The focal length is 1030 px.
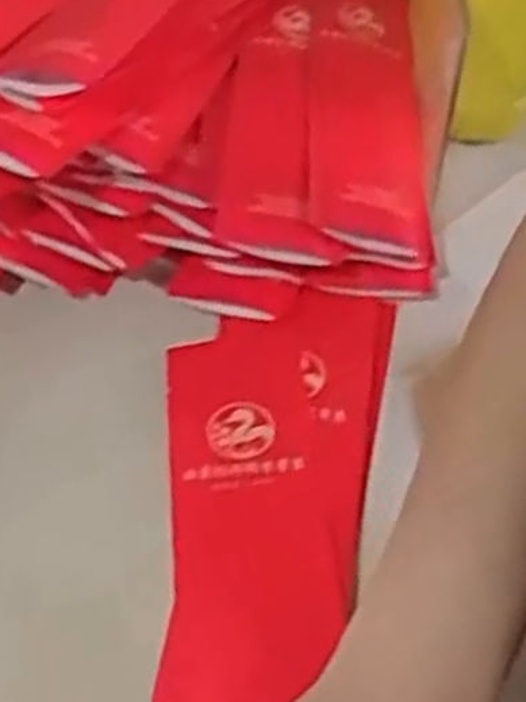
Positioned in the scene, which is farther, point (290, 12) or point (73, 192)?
point (290, 12)

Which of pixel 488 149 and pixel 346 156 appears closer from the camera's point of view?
pixel 346 156

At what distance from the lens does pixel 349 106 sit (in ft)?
2.12

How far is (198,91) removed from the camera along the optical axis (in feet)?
2.03

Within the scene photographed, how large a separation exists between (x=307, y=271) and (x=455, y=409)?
0.20 metres

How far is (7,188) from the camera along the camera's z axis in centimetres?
57.6

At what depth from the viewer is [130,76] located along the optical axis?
58.7 cm

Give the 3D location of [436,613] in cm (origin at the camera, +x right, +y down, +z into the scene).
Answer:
(6.1, 9.2, 36.9)

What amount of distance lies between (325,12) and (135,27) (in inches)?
6.04

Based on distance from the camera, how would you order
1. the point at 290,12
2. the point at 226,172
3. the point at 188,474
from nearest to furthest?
the point at 188,474 → the point at 226,172 → the point at 290,12

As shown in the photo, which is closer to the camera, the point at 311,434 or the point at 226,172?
the point at 311,434

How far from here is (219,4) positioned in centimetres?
64.9

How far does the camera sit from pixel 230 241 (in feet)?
1.90

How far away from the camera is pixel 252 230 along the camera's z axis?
22.65 inches

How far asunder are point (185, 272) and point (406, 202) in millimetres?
135

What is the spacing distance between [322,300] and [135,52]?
180 millimetres

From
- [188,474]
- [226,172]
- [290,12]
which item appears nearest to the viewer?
[188,474]

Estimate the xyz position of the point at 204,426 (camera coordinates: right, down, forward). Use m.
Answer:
(-0.030, 0.039, 0.537)

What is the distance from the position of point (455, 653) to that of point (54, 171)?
340 millimetres

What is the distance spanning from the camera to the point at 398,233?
0.59 metres

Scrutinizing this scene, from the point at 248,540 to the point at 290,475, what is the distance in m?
0.04

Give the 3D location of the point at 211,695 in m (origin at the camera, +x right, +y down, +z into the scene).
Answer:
(-0.022, 0.144, 0.435)

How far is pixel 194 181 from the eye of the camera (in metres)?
0.58
